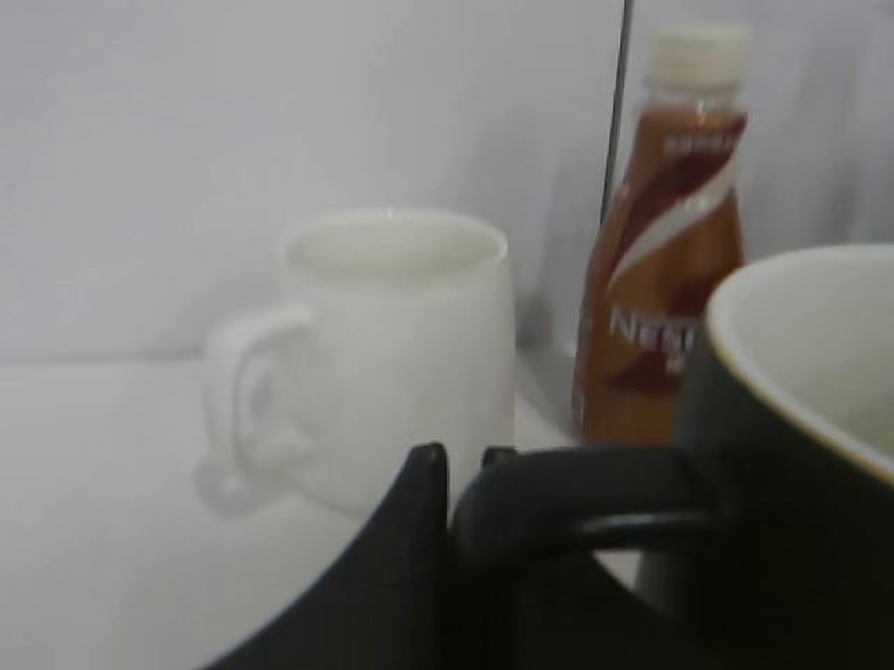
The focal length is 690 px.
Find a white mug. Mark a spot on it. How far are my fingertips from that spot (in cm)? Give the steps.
Where the fingertips would meet: at (462, 514), depth ≈ 12.0 cm
White mug: at (389, 335), depth ≈ 20.9 cm
Forward = object depth − fingertip depth = 20.9 − 12.0 = 8.9 cm
Right of the fingertips ≈ -2.0 cm
Down from the fingertips ≈ -2.8 cm
Distance = √(forward² + right² + down²) = √(8.9² + (-2.0)² + (-2.8)²) = 9.5 cm
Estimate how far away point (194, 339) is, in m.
0.34
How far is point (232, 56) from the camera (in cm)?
29.1
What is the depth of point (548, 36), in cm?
30.3
